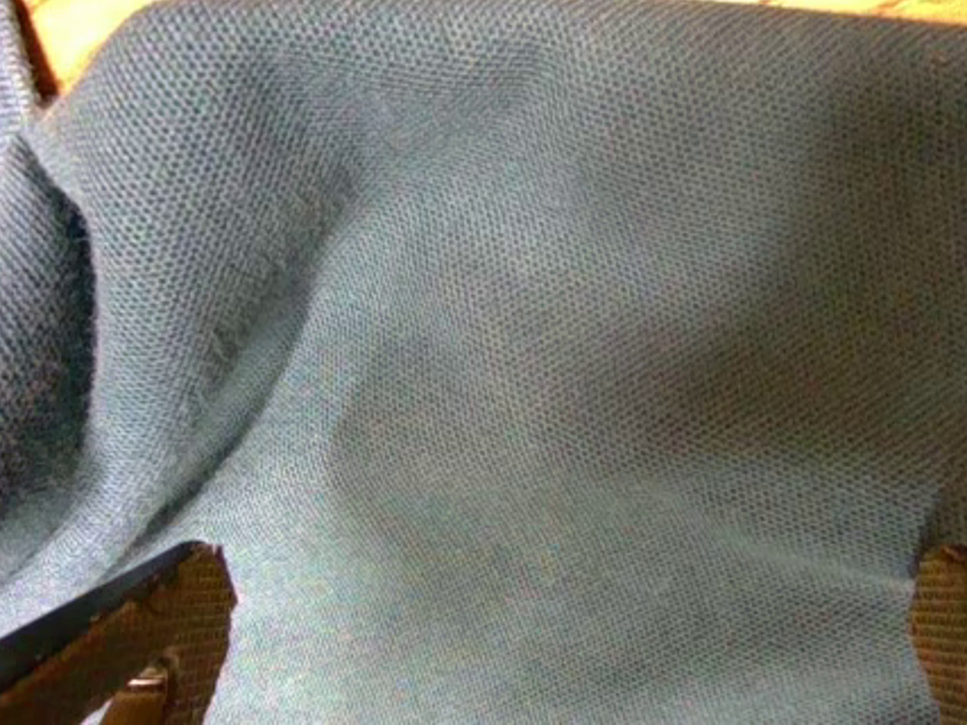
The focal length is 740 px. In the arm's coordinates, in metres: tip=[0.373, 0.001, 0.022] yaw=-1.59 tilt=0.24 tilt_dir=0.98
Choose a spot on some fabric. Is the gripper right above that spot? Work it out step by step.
Fabric: at (578, 297)
Spot straight below the gripper: (597, 500)
Error right in the picture ≈ -0.004 m
Error up in the picture ≈ 0.032 m
Picture right, in the arm's axes = (cos(yaw), sin(yaw)) = (cos(-1.59), sin(-1.59)) = (-0.019, -1.000)
Picture up, in the arm's axes = (-sin(yaw), cos(yaw)) = (1.000, -0.019)
Move = error right × picture right + error up × picture up = -0.004 × (-0.019, -1.000) + 0.032 × (1.000, -0.019) = (0.032, 0.003) m
Goal = tip + move = (0.373, 0.001) + (0.032, 0.003) = (0.405, 0.004) m
Length of the move = √(0.032² + 0.003²) = 0.032 m
Lined up (within 0.02 m)? 0.032 ≥ 0.02, so no
